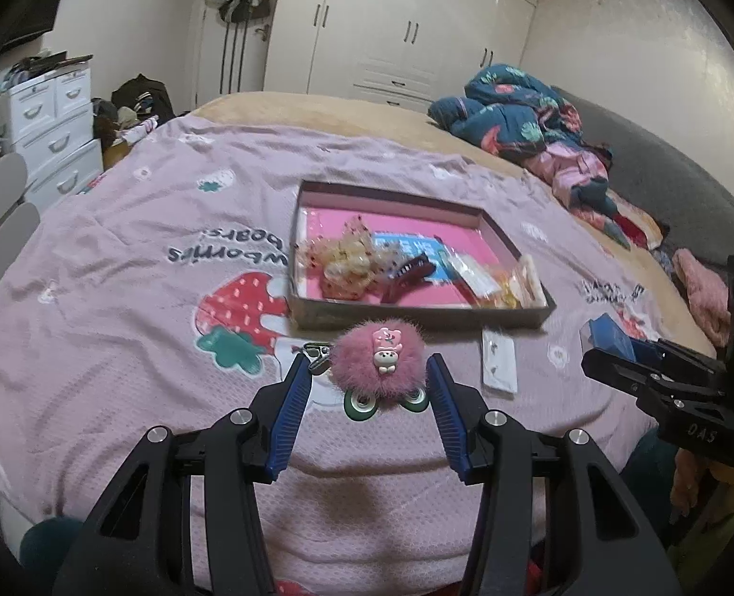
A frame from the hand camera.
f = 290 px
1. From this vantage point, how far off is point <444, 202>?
That's 43.9 cm.
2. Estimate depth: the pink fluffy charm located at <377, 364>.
The pink fluffy charm located at <377, 364> sits about 10.3 cm away.
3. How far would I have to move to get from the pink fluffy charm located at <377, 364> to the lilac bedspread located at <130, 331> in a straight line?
My estimate is 22.4 cm.
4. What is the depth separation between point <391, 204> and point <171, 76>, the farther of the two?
129.0 cm more distance.
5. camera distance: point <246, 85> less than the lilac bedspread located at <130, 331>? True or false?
False
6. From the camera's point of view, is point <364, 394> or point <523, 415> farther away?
That's point <523, 415>.
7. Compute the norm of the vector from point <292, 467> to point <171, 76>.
Roughly 327.9 cm in a straight line.
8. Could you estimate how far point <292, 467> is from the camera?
16.2 cm from the camera.
